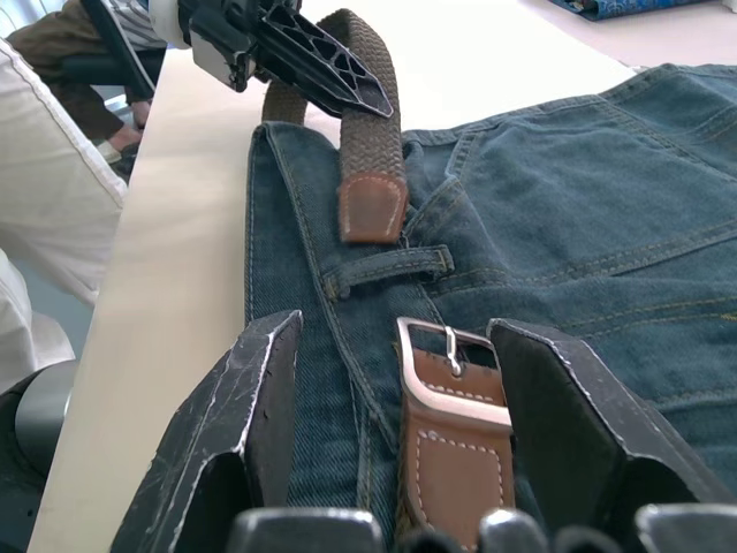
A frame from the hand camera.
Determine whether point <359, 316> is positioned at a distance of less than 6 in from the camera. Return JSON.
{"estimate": false}
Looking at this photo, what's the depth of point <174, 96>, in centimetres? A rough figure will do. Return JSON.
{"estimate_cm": 41}
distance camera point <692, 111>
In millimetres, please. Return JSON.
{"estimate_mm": 315}
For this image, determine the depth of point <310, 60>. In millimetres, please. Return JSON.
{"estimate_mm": 229}
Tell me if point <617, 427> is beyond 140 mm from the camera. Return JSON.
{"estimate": false}
